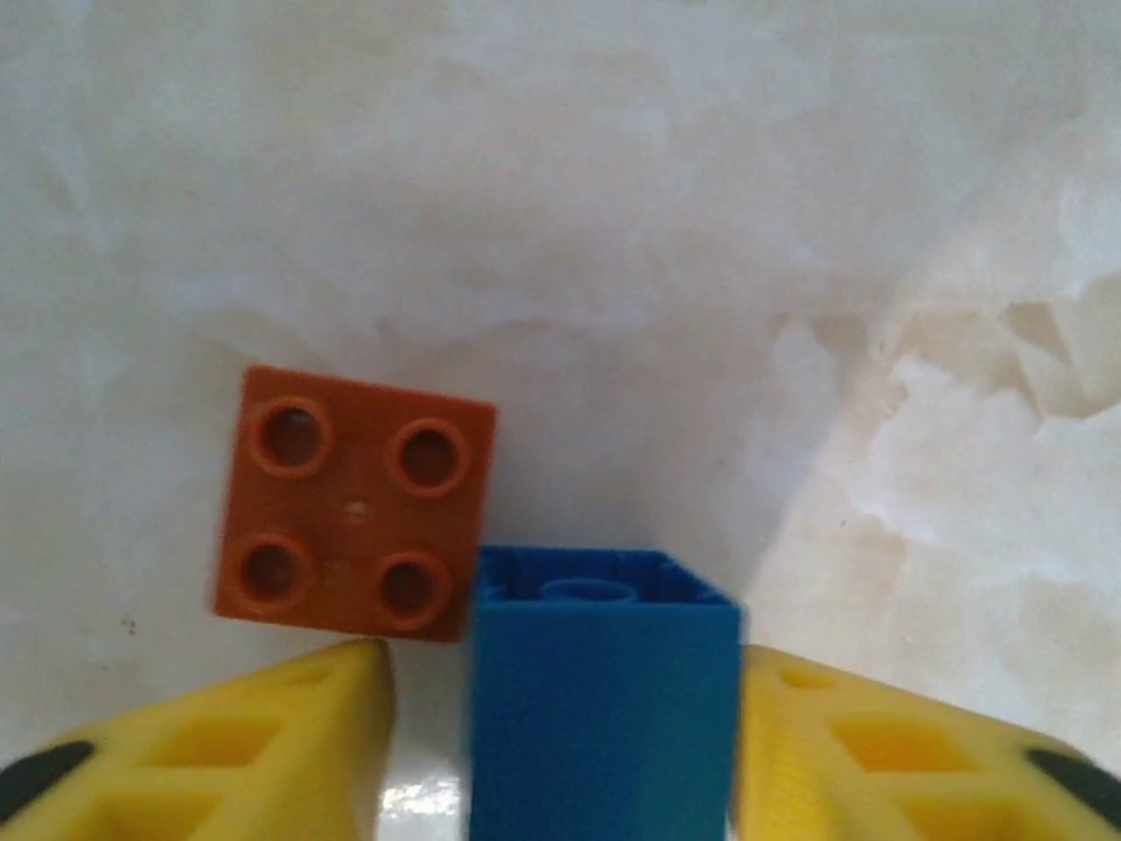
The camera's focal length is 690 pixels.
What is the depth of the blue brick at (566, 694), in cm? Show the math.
Real size ≈ 2.9 cm
Edge pixels: (472, 692), (738, 700)
Size in the image = sqrt((738 - 472)^2 + (700 - 692)^2) = 266 px
Distance = focal length * real size / size in the image = 690 * 2.9 / 266 = 7.5 cm
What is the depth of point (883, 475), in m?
0.12
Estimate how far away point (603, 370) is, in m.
0.11
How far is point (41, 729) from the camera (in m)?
0.10
